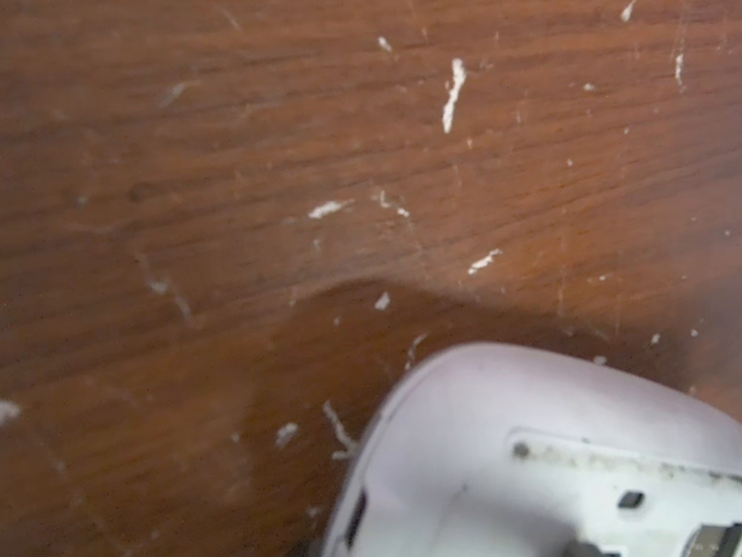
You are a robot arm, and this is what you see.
Determine the vertical component, in the gripper camera image, of the white mouse near (524, 450)'s offset from the gripper's pointing line. Answer in centimetres. A rough figure will do. -> 2 centimetres up
Does the white mouse near (524, 450) lie on the left-hand or right-hand side of the gripper? -> right
